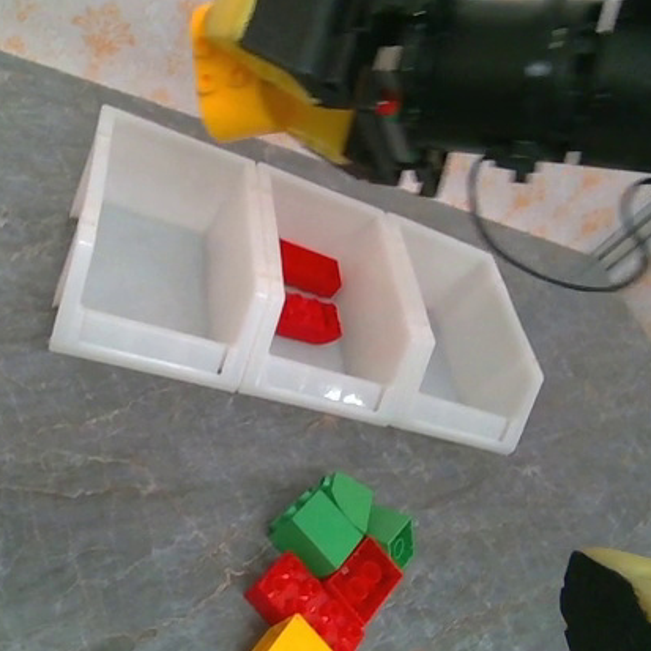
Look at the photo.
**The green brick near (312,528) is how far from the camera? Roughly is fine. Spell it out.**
Thirty-six centimetres

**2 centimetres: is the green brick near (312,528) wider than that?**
Yes

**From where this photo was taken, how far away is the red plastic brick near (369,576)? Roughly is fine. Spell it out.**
Thirty-seven centimetres

